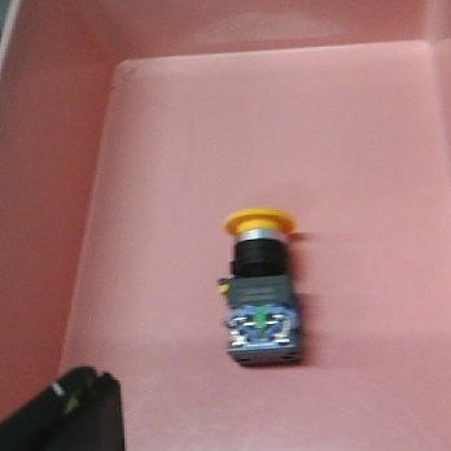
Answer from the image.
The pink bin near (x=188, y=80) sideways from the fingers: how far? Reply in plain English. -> The lateral shift required before the jaws line up with the pink bin is 8.6 centimetres left.
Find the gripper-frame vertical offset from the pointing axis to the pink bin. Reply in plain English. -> In the gripper's frame, the pink bin's up/down displacement from the approach line is 1.6 centimetres up.
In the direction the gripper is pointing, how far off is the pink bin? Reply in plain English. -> Ignoring sideways offset, the pink bin is ahead of the fingertips along the tool axis by 34.4 centimetres.
